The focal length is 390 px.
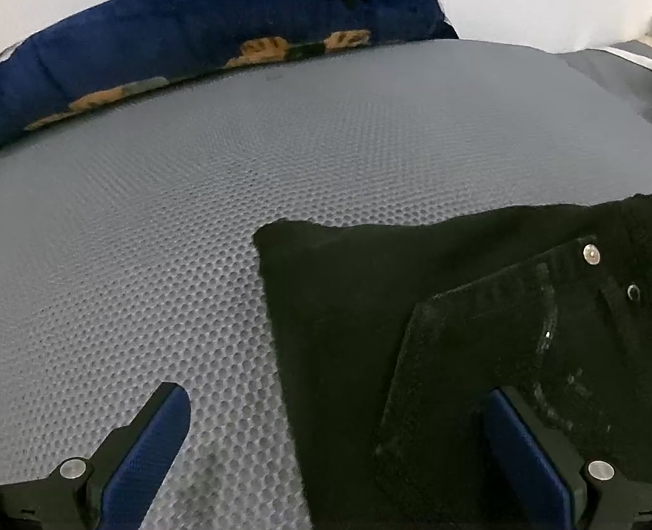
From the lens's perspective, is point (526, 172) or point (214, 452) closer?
point (214, 452)

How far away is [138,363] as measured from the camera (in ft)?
0.560

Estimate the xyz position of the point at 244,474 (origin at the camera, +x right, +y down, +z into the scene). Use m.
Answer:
(-0.033, 0.083, 0.138)

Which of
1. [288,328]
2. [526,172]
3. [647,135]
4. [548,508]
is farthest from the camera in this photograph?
[647,135]

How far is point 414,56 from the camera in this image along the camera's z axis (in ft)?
1.382

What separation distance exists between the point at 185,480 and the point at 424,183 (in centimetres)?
22.5

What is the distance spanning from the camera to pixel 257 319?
0.188m

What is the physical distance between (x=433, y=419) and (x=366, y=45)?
445 millimetres

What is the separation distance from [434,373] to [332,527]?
0.066m

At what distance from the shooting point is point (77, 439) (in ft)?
0.470

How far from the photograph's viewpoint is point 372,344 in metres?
0.144

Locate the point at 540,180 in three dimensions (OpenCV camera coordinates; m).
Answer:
(0.164, -0.066, 0.264)

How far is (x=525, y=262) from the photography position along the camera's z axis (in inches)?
6.16

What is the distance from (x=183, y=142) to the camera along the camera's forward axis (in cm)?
29.9

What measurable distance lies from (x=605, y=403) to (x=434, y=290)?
0.089 metres

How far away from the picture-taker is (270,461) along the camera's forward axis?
14.2 cm

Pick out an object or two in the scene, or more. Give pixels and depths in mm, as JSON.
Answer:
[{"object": "grey honeycomb-textured mattress", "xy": [92, 241], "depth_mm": 227}, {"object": "blue floral blanket", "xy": [156, 43], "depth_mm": 331}]

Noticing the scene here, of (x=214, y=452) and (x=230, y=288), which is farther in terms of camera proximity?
(x=230, y=288)
